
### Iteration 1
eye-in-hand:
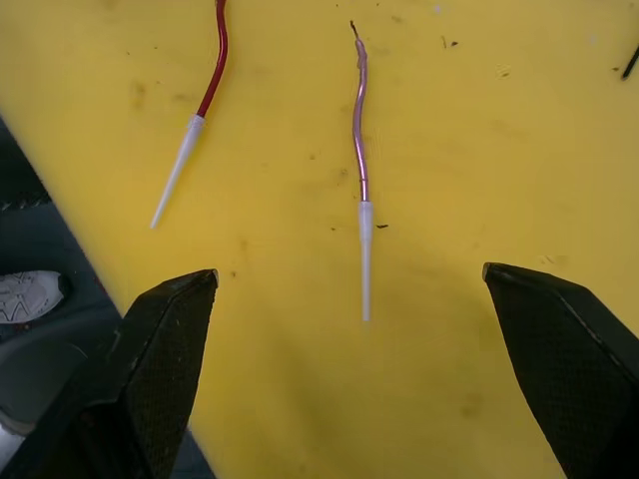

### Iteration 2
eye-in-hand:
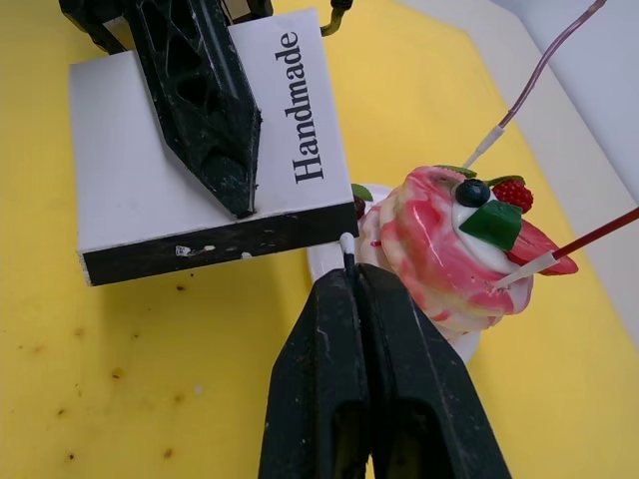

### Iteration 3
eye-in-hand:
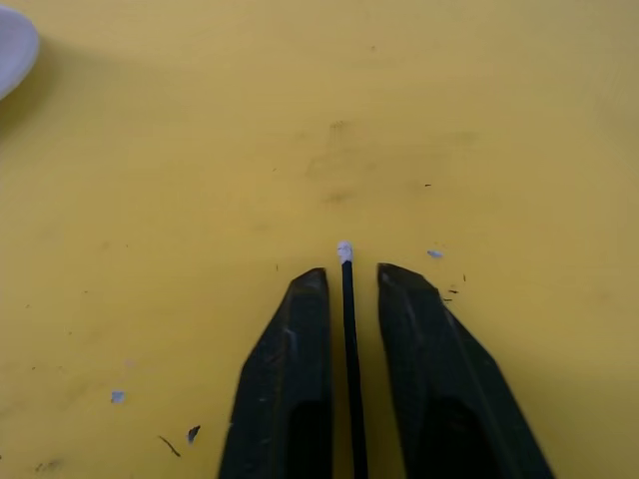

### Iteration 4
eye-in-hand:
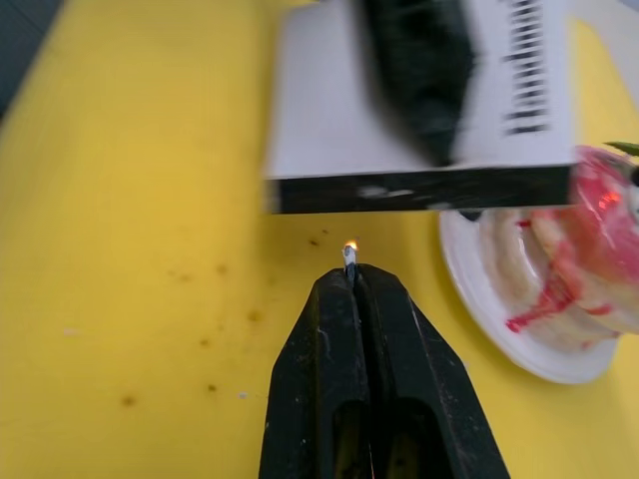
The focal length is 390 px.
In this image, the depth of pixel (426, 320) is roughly 2.9 in.
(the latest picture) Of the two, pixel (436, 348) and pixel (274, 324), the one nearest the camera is pixel (436, 348).
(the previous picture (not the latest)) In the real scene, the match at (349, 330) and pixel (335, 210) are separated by 1.7 in, point to point.
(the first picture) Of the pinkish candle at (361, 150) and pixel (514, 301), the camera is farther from the pinkish candle at (361, 150).
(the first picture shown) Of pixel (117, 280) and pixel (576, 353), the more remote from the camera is pixel (117, 280).
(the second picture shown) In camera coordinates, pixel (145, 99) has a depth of 4.6 in.
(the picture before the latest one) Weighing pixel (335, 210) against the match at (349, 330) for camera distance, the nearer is the match at (349, 330).
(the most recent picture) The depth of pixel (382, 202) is 4.5 in.
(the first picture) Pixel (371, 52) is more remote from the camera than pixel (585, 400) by 3.6 in.
